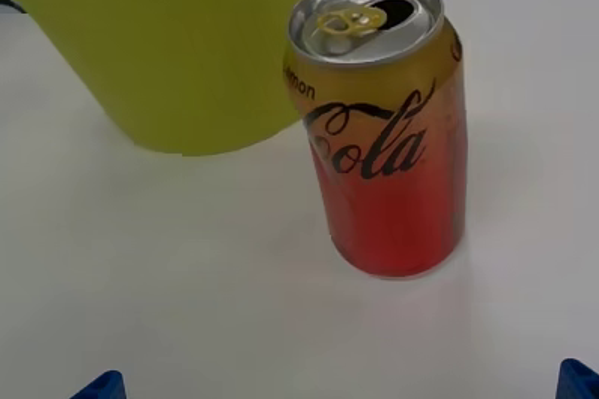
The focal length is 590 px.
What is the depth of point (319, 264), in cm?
28.2
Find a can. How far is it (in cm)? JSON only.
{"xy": [377, 83], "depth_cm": 18.4}
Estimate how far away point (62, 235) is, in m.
0.327
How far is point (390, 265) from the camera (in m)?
0.256
